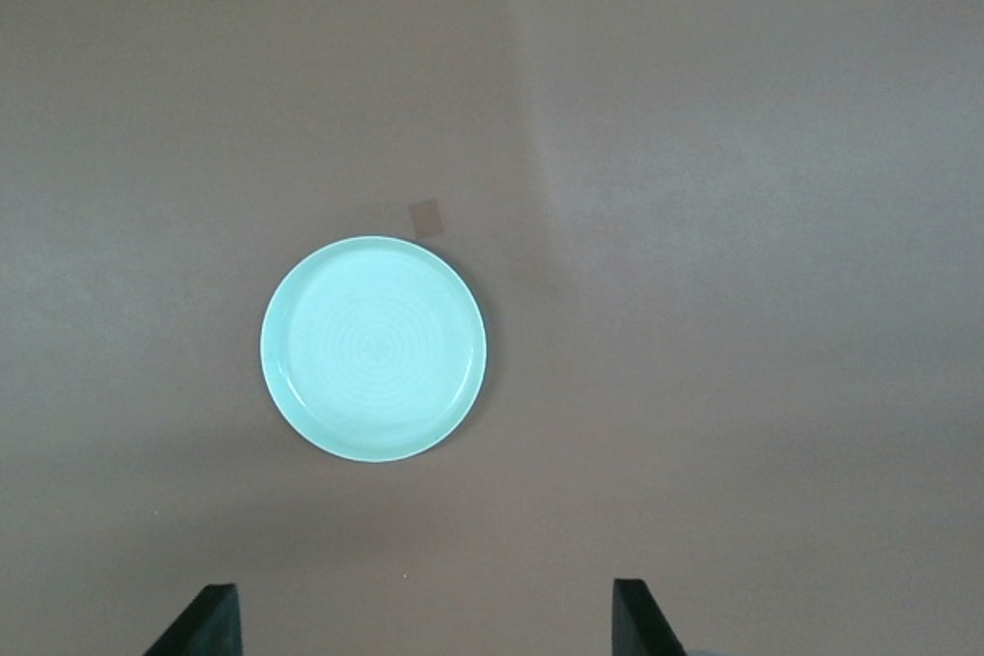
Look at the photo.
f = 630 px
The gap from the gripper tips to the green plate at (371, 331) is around 15.0 inches.
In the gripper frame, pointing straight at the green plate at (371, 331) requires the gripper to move up.
